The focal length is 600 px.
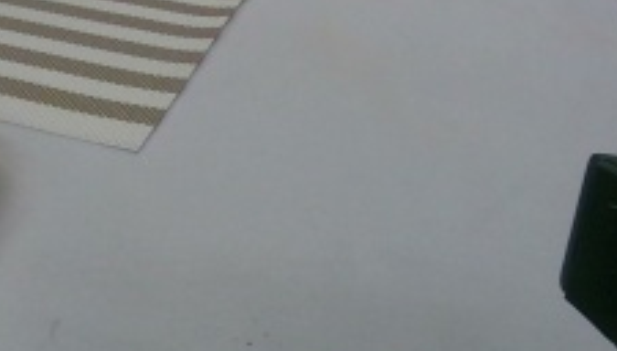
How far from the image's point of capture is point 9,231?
170 millimetres

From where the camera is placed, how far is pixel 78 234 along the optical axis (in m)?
0.173

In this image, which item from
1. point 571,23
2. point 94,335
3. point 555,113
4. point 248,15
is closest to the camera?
point 94,335

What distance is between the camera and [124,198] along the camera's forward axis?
0.612 ft

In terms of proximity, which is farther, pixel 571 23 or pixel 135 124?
pixel 571 23

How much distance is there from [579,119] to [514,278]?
9.8 centimetres

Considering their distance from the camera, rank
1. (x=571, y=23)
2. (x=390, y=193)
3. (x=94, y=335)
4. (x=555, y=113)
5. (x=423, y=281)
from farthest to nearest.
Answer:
1. (x=571, y=23)
2. (x=555, y=113)
3. (x=390, y=193)
4. (x=423, y=281)
5. (x=94, y=335)

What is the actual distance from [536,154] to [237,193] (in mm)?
111

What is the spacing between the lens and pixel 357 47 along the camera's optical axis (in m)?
0.277

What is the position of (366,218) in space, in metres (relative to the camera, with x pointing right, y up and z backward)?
(0.017, -0.014, -0.192)

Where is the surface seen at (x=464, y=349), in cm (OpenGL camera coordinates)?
(4.0, -4.5, -15.9)

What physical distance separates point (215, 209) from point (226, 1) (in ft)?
0.487

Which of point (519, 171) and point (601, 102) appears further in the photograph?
point (601, 102)

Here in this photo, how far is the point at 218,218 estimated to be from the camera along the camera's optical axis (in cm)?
18.5

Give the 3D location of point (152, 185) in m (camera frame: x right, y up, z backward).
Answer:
(-0.052, -0.003, -0.192)

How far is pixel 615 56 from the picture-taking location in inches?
11.59

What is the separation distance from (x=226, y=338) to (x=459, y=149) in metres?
0.117

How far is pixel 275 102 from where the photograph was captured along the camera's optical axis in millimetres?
237

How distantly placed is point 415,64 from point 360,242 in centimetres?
11.4

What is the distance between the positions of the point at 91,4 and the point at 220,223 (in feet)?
0.527

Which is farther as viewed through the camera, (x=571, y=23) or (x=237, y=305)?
(x=571, y=23)

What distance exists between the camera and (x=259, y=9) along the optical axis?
0.972 ft

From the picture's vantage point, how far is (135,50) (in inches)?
10.01
